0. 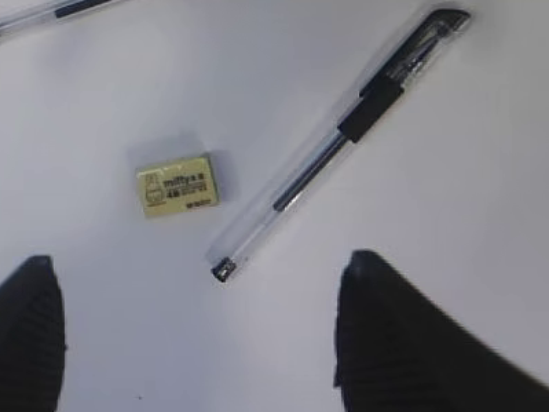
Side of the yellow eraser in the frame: left.
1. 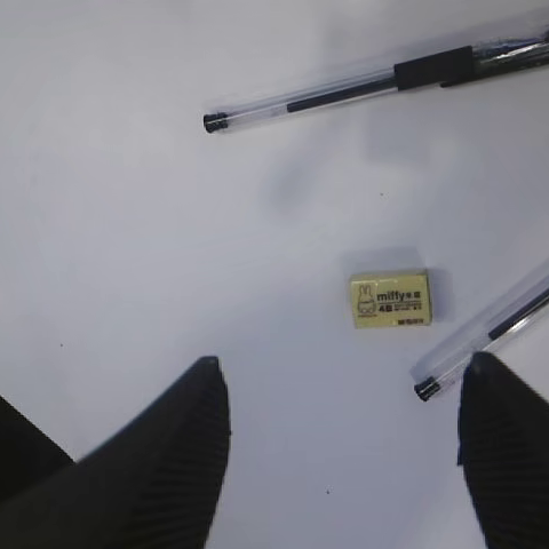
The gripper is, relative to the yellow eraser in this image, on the left.
